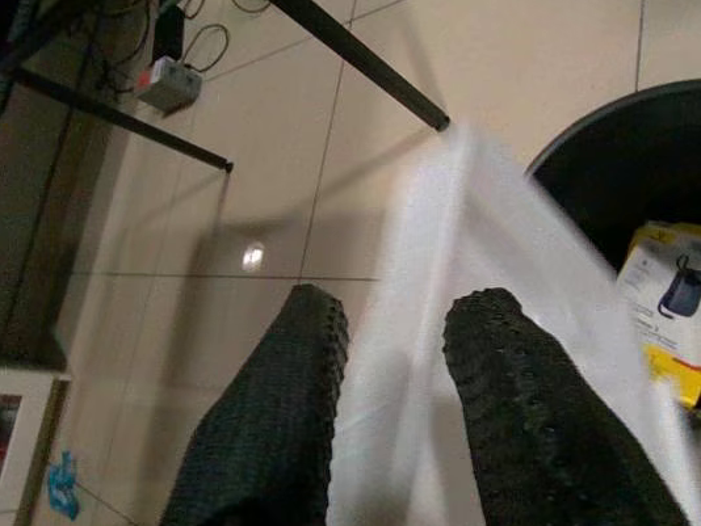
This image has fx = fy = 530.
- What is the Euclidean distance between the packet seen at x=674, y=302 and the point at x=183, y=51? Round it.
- 1.45 m.
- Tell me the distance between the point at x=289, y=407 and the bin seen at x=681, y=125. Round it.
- 0.44 m.
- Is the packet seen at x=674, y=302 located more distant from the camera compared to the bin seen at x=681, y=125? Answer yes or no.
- Yes.
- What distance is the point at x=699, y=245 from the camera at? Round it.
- 0.50 m.
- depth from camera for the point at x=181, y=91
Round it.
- 1.37 m.
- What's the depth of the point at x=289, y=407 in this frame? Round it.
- 0.07 m.
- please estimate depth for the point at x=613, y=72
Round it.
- 0.67 m.
